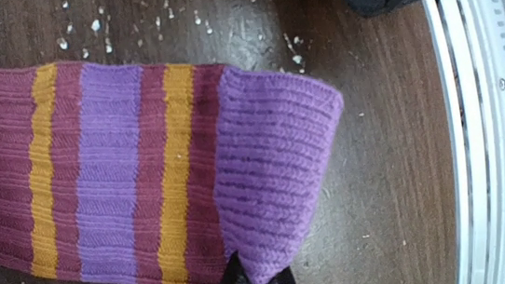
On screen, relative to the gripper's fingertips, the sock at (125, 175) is higher.
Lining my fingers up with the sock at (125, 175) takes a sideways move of 4.8 centimetres left.
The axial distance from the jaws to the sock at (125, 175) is 2.1 centimetres.
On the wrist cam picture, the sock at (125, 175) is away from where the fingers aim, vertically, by 2.0 centimetres up.
